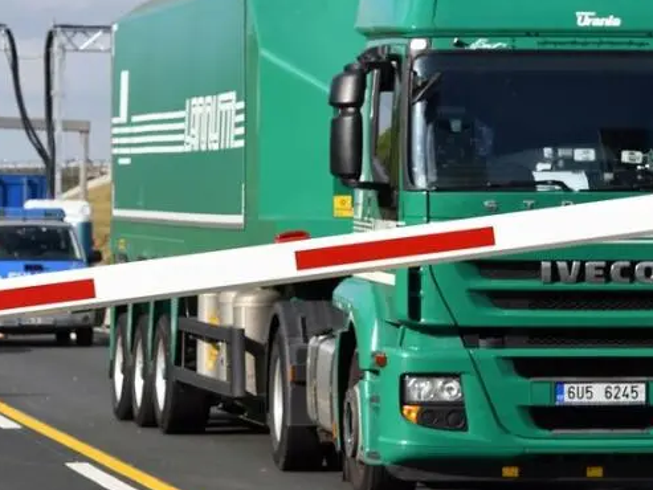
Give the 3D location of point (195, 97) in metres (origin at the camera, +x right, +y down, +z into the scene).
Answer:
(-1.01, -1.14, 19.75)

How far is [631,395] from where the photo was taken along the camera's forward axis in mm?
14085

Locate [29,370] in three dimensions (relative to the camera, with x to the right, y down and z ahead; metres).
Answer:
(-3.65, 1.54, 31.38)

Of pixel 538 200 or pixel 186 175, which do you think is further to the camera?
pixel 186 175

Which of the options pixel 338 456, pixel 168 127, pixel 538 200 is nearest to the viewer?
pixel 538 200

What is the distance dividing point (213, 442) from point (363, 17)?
569 centimetres

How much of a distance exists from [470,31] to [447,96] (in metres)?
0.41

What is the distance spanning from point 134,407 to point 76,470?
457 cm

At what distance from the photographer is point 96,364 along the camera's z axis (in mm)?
32891

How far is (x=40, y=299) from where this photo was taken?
7.50 metres

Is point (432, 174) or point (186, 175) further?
point (186, 175)

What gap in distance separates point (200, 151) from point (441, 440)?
594 cm

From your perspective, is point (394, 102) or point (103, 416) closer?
point (394, 102)

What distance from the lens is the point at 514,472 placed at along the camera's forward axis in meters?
14.2

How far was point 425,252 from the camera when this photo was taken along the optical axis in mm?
7797

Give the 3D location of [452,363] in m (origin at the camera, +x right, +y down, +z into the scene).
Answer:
(0.69, 0.65, 13.99)

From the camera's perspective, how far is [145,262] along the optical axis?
7502mm

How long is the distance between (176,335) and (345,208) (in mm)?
4563

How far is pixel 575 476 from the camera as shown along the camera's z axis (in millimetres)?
14202

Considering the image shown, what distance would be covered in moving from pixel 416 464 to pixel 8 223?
26.5 m

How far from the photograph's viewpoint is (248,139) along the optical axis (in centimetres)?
1749

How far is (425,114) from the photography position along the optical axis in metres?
13.9

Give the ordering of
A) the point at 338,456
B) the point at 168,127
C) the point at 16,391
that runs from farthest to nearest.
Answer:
1. the point at 16,391
2. the point at 168,127
3. the point at 338,456
